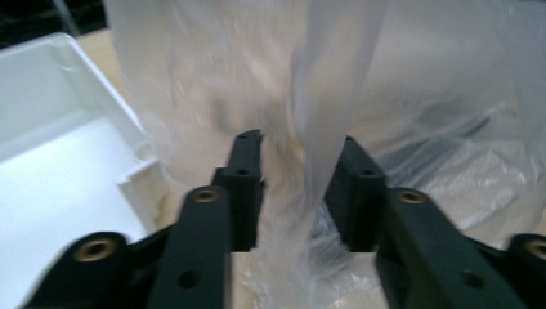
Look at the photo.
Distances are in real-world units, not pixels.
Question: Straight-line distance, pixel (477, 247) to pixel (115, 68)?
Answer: Approx. 40.3 centimetres

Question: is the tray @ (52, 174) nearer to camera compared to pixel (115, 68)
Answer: Yep

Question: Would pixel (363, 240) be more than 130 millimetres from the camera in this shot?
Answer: Nope

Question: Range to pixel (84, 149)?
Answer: Approx. 27.7 centimetres

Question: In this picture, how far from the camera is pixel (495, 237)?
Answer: Approx. 22.7 centimetres

